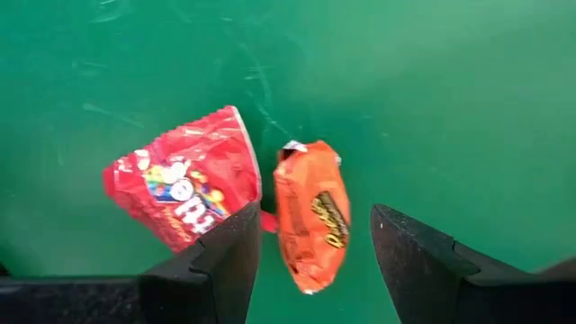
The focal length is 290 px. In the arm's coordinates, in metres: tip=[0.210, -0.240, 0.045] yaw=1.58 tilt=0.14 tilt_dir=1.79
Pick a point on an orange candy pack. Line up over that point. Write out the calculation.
Orange candy pack: at (312, 202)
Where the gripper would land: (306, 192)
Gap right in the image ≈ 0.003 m
Gap up in the image ≈ -0.006 m
Image right, in the arm's axes = (cos(yaw), sin(yaw)) = (cos(1.58), sin(1.58)) = (-0.009, 1.000)
Image up, in the arm's axes = (-sin(yaw), cos(yaw)) = (-1.000, -0.009)
Move = gap right * image right + gap up * image up = 0.003 * (-0.009, 1.000) + (-0.006) * (-1.000, -0.009) = (0.006, 0.003) m
Target = tip + move = (0.210, -0.240) + (0.006, 0.003) = (0.216, -0.237) m
Distance to move = sqrt(0.006^2 + 0.003^2) = 0.007 m
Lined up before moving (within 0.02 m)? 0.007 < 0.02, so yes
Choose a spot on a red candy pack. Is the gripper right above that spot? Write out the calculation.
Red candy pack: at (183, 183)
Where the gripper would land: (306, 192)
Gap right in the image ≈ -0.055 m
Gap up in the image ≈ 0.003 m
Image right, in the arm's axes = (cos(yaw), sin(yaw)) = (cos(1.58), sin(1.58)) = (-0.009, 1.000)
Image up, in the arm's axes = (-sin(yaw), cos(yaw)) = (-1.000, -0.009)
Move = gap right * image right + gap up * image up = -0.055 * (-0.009, 1.000) + 0.003 * (-1.000, -0.009) = (-0.003, -0.055) m
Target = tip + move = (0.210, -0.240) + (-0.003, -0.055) = (0.207, -0.295) m
Distance to move = sqrt((-0.003)^2 + (-0.055)^2) = 0.055 m
Lined up (within 0.02 m)? 0.055 >= 0.02, so no
